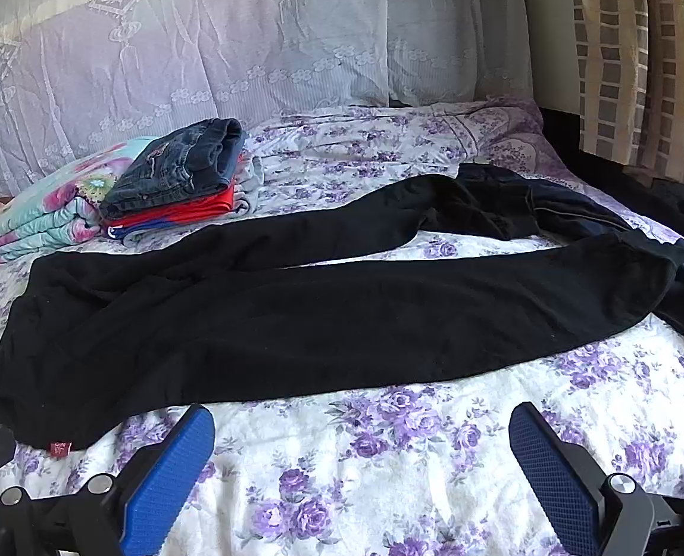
Less than 10 cm from the camera: is that where the point at (x=454, y=280) is? Return a boolean.
Answer:
False
What is the direct line distance between the point at (x=378, y=440) and the point at (x=208, y=478)?
Answer:
10.3 cm.
whats closer to the camera the point at (x=175, y=98) or the point at (x=274, y=227)
Answer:
The point at (x=274, y=227).
